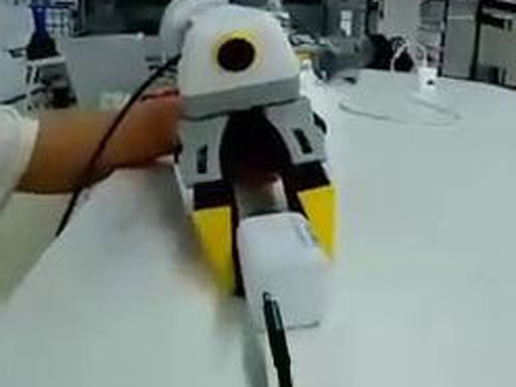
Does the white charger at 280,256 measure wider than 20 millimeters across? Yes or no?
yes
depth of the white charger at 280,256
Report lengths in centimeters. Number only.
18.6
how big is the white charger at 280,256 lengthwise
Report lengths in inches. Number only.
2.1
